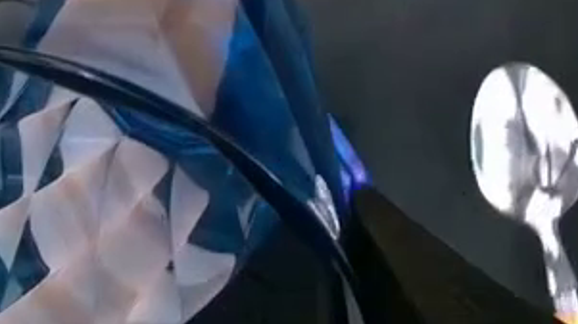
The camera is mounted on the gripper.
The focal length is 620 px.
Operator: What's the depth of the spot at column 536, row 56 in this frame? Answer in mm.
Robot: 253
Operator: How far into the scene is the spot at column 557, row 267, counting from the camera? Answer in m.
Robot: 0.256
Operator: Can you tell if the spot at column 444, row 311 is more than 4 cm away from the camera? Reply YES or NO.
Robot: YES
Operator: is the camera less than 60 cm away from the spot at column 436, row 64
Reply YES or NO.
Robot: YES
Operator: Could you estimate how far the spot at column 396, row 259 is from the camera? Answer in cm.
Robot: 7.7
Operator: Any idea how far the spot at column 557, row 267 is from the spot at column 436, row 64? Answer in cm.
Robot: 9.6
